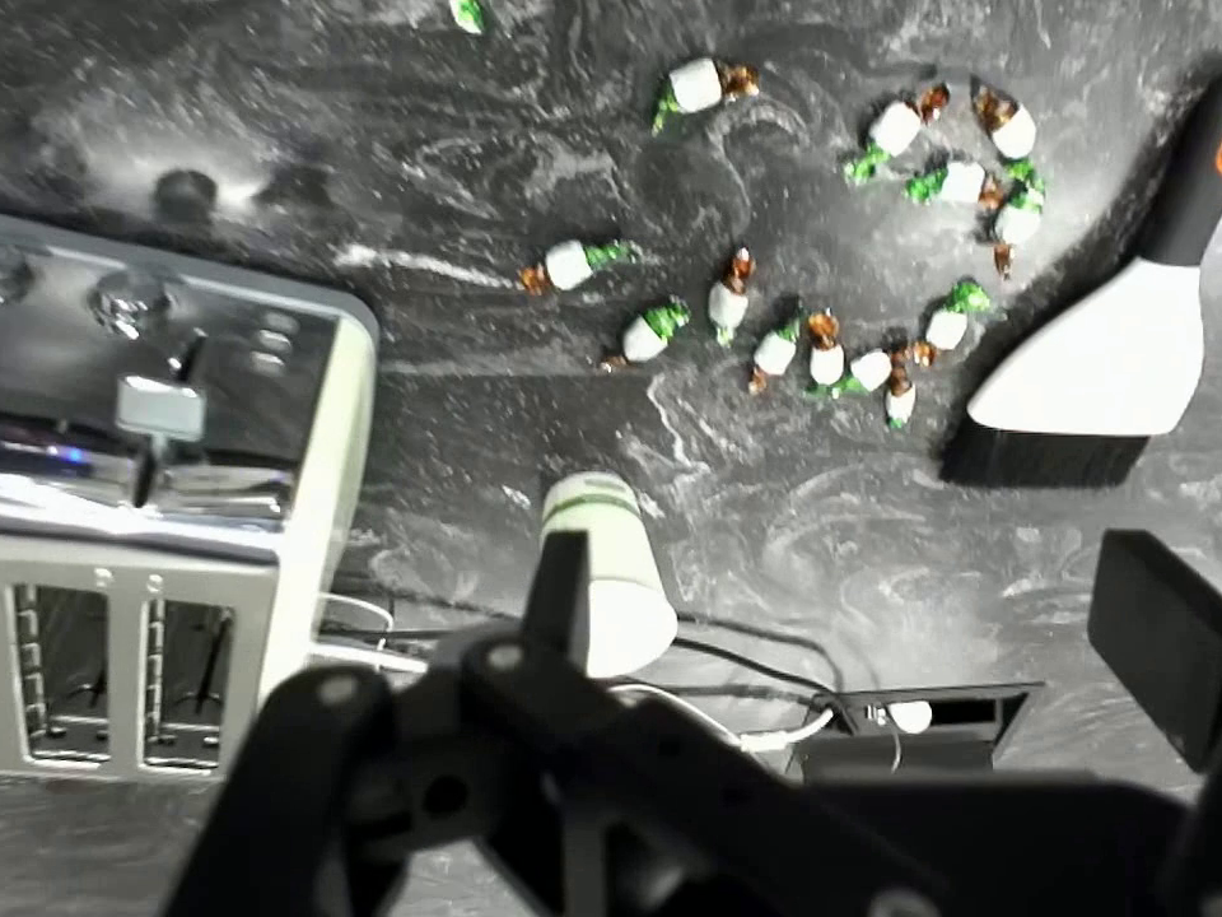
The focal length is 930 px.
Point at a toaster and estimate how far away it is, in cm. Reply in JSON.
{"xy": [111, 392], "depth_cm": 39.8}
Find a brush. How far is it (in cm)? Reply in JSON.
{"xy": [1090, 390], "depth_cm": 58.2}
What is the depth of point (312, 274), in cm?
49.4
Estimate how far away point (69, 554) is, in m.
0.372
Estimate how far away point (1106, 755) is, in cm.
98.2
